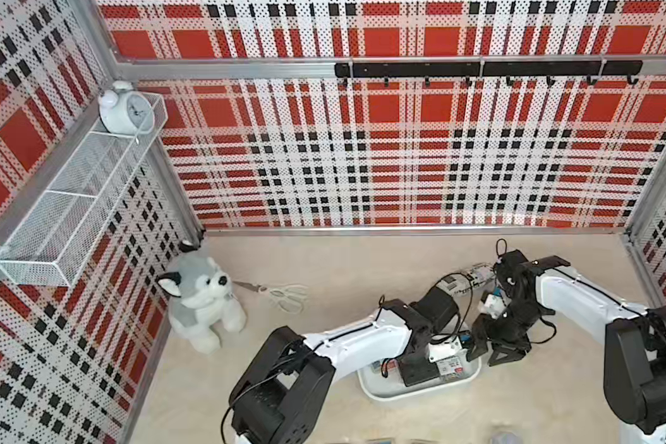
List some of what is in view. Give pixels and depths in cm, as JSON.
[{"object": "white alarm clock", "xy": [122, 110], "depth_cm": 81.0}, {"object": "grey white husky plush", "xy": [205, 308], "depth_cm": 93.6}, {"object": "white wire mesh shelf", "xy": [52, 243], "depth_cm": 69.8}]
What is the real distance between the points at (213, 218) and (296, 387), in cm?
87.0
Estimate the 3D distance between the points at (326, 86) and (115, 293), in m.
0.604
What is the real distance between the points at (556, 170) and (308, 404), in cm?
91.1
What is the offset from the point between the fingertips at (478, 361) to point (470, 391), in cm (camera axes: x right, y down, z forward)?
-1.4, 6.2, 0.9
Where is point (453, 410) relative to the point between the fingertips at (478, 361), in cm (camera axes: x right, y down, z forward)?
-5.2, 9.4, -1.8
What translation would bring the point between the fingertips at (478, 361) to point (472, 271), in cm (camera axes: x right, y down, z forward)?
1.6, -18.4, 17.4
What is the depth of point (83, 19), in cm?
82.2
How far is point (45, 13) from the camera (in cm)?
75.8
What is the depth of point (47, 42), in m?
0.756
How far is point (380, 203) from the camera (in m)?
1.241
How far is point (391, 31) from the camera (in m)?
0.877
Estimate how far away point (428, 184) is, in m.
1.209
